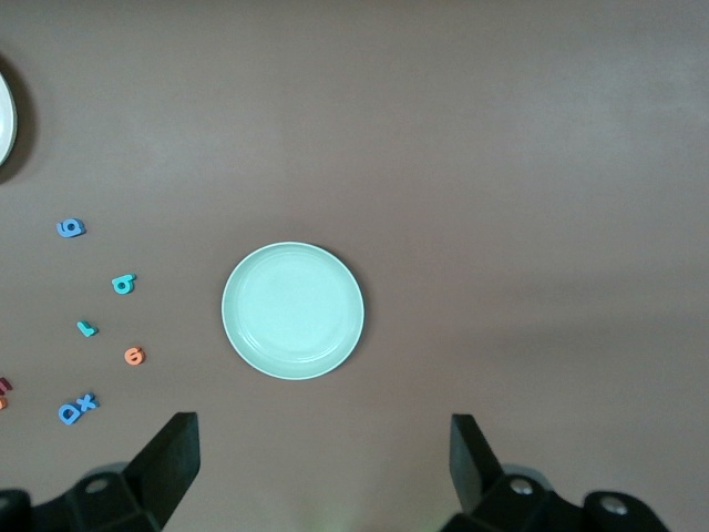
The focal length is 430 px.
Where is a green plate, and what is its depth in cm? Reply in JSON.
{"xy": [294, 311], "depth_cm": 61.5}
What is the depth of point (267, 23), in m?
0.56
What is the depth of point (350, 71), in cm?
56.1
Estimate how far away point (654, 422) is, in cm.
62.7
